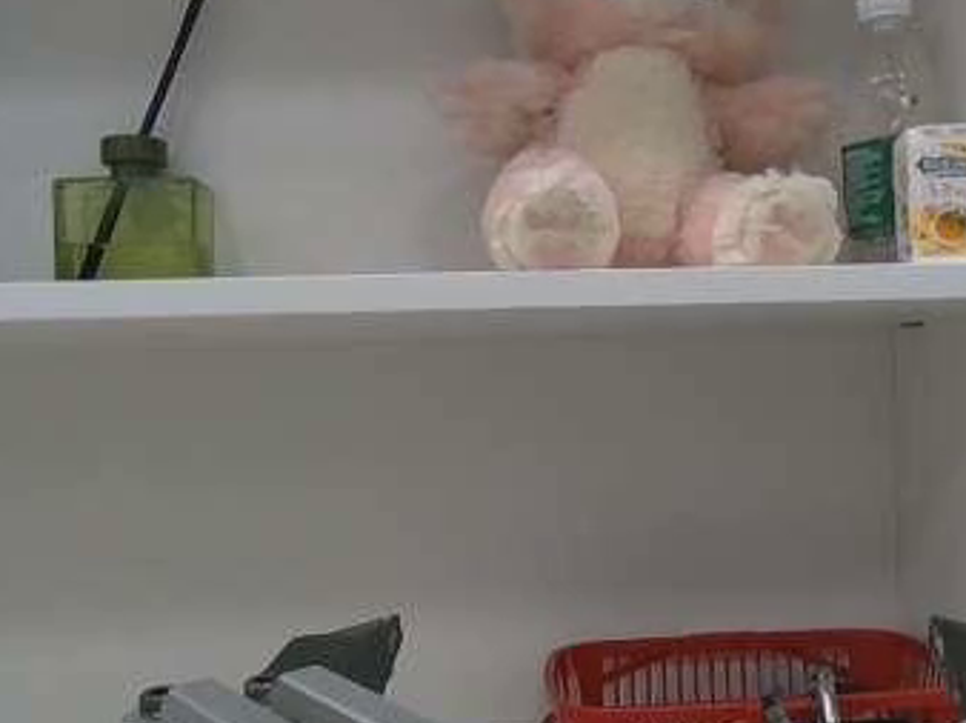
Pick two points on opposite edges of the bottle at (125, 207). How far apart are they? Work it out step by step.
True size ≈ 9.6 cm
Edge pixels: (55, 207), (210, 207)
Size in the image = 210 − 55 = 155 px
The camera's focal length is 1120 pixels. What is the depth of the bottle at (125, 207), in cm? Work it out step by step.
Depth = focal length × true size / size in the image = 1120 × 9.6 / 155 = 69.4 cm
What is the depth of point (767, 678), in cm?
77.4
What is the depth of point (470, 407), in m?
0.768
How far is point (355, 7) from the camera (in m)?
0.767
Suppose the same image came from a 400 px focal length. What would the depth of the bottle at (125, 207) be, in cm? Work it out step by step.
Depth = focal length × true size / size in the image = 400 × 9.6 / 155 = 24.8 cm
